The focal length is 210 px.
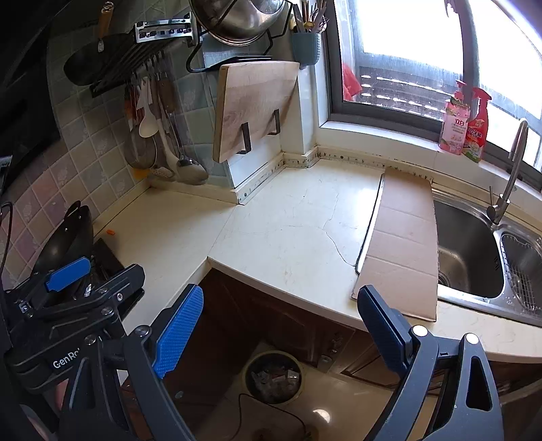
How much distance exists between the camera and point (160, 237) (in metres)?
0.597

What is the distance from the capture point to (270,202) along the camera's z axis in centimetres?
64.5

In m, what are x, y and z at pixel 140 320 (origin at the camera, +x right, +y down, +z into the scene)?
(-0.317, 0.212, 0.385)

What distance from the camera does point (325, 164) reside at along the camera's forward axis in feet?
2.578

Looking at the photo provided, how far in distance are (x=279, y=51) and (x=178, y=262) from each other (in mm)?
759

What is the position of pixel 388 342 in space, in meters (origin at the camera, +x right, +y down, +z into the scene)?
(0.057, 0.057, 0.084)

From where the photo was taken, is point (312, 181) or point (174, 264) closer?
point (174, 264)

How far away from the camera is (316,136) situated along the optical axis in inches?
32.38

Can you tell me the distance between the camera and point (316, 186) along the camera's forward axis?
67.8 centimetres

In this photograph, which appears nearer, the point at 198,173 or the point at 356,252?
the point at 356,252

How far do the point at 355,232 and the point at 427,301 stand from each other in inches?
10.03

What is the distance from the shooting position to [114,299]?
0.127m

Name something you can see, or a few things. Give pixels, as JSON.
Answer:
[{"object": "small orange scrap", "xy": [110, 232]}, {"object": "wooden cutting board", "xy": [251, 109]}, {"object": "flat cardboard sheet", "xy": [403, 244]}, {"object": "steel sink", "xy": [467, 251]}, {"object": "round trash bin", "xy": [273, 377]}]

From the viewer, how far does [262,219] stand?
23.30 inches

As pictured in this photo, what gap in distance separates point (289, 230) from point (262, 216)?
102 mm

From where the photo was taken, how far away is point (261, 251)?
50.7 centimetres

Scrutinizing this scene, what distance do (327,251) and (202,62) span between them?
0.591 metres
